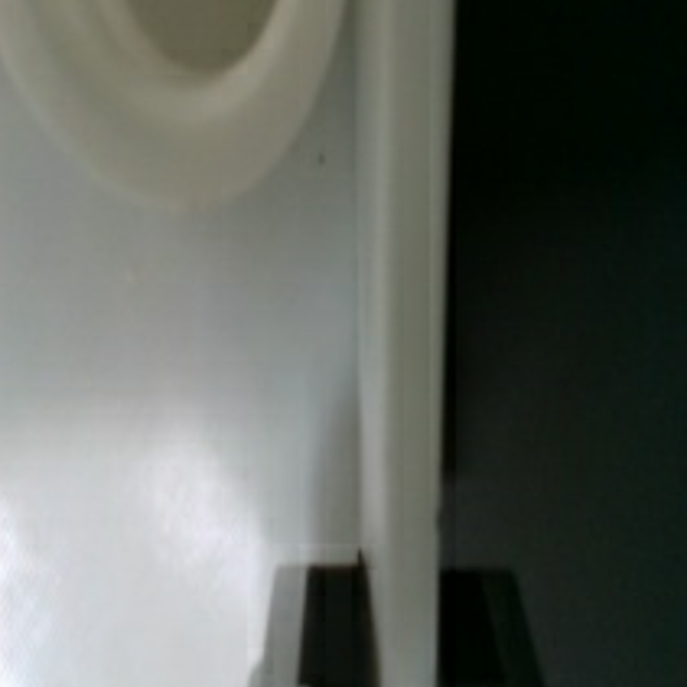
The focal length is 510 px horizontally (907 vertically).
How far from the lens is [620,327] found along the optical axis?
10.2 centimetres

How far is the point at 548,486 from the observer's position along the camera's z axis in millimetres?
107

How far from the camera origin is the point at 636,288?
0.100m

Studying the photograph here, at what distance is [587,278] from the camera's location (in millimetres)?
99

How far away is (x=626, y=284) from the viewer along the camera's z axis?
0.100m

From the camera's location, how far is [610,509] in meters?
0.110
